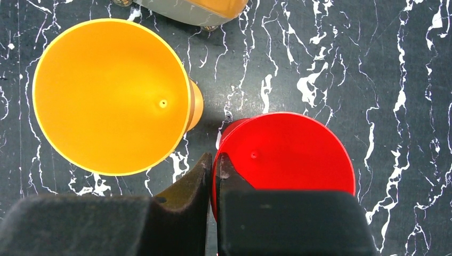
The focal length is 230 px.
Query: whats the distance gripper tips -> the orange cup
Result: 9.3 cm
